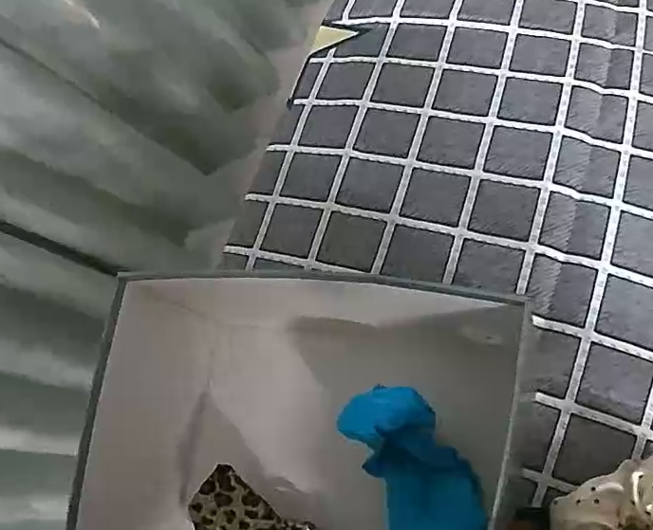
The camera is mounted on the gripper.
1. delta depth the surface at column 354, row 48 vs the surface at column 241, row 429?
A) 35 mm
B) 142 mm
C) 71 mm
C) 71 mm
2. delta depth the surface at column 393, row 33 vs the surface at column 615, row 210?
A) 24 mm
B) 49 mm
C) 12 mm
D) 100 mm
D) 100 mm
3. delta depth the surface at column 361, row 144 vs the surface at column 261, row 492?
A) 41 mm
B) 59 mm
B) 59 mm
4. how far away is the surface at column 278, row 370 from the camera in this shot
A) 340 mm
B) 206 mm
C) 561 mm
A) 340 mm
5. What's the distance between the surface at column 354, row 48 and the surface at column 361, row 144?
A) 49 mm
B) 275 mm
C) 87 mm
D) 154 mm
C) 87 mm
